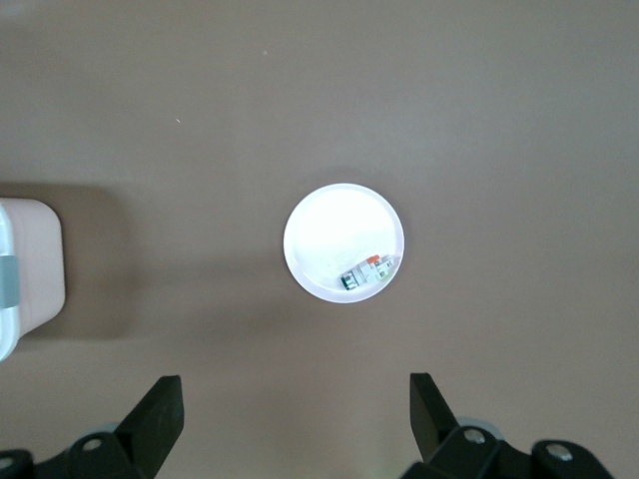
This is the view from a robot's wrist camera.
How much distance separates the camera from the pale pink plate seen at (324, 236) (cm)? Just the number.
60.7
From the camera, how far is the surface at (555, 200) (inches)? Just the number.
23.5
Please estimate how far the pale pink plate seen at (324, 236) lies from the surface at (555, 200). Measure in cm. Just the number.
36.3
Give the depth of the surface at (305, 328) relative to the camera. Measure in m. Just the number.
0.631
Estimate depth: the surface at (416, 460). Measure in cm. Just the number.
65.6
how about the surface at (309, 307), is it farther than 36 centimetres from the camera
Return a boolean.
true
